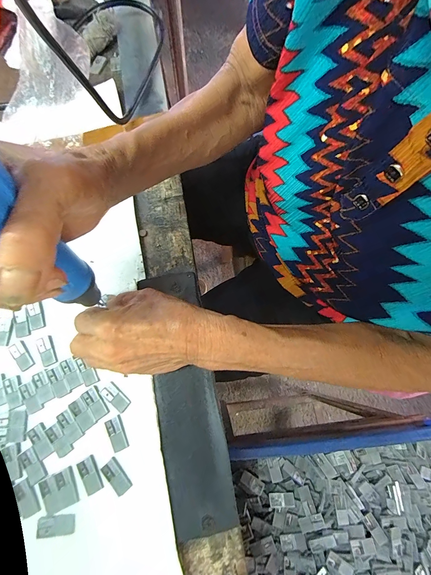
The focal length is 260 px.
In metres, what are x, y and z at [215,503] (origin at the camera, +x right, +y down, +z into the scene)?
(0.000, 0.165, 0.201)

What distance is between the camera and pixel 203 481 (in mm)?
205

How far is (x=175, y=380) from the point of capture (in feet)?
0.75

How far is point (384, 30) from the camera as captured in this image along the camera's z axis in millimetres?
147

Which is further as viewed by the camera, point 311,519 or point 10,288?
point 311,519

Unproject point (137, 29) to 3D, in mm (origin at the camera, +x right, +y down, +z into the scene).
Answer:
(-111, -368, 375)

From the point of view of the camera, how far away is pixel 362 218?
0.685ft

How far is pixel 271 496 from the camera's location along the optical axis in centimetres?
30.9

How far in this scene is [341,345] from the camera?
0.21 metres

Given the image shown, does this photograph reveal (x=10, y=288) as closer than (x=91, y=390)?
Yes

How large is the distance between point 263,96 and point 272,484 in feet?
1.39

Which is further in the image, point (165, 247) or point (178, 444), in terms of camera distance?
point (165, 247)

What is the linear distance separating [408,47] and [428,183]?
7.0 centimetres

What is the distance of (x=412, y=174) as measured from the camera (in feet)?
0.51

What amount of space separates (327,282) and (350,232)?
0.06 meters

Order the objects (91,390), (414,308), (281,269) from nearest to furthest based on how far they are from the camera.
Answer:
(414,308) < (91,390) < (281,269)

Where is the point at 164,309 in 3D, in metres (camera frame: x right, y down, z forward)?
(-0.039, 0.017, 0.202)

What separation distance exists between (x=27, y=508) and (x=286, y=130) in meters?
0.38

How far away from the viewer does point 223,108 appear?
0.23 m

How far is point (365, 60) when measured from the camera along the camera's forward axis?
0.16 meters

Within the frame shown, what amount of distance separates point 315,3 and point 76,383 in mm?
325

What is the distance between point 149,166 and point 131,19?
350mm

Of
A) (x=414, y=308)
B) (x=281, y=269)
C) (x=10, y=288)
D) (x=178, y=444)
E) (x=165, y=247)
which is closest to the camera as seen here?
(x=10, y=288)
